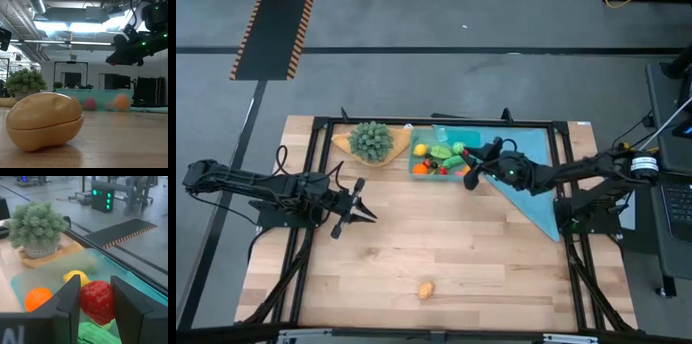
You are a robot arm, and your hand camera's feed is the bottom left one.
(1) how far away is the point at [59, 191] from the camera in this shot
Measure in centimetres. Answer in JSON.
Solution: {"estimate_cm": 477}
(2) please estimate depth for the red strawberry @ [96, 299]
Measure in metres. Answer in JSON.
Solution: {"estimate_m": 0.09}
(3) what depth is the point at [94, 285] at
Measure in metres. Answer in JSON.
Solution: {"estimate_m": 0.10}
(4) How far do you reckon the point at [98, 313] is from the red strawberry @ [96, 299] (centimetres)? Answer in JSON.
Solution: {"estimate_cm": 1}
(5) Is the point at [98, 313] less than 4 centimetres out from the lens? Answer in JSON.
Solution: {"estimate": false}
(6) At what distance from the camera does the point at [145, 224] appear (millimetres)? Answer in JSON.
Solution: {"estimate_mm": 3054}
